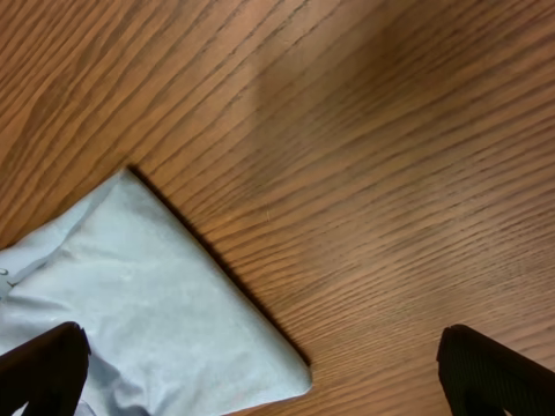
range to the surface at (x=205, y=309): 27.2 cm
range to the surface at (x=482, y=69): 17.5 cm
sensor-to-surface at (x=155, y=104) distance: 20.8 cm
